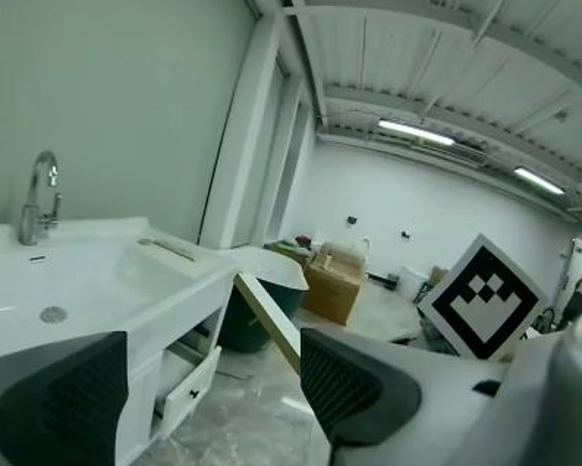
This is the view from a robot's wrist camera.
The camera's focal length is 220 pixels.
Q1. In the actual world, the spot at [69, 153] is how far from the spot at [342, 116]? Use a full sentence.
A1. Going straight from the spot at [69, 153] to the spot at [342, 116] covers 3.877 m.

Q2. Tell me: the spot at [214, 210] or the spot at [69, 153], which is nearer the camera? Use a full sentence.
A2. Weighing the spot at [214, 210] against the spot at [69, 153] for camera distance, the nearer is the spot at [69, 153].

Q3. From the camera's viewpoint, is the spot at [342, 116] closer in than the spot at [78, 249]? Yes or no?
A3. No

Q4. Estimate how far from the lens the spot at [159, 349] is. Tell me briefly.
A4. The scene depth at the spot at [159, 349] is 0.382 m.

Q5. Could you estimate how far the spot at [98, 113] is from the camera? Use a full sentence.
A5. The spot at [98, 113] has a depth from the camera of 0.531 m.

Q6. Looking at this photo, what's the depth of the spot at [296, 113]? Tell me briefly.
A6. The depth of the spot at [296, 113] is 3.006 m.

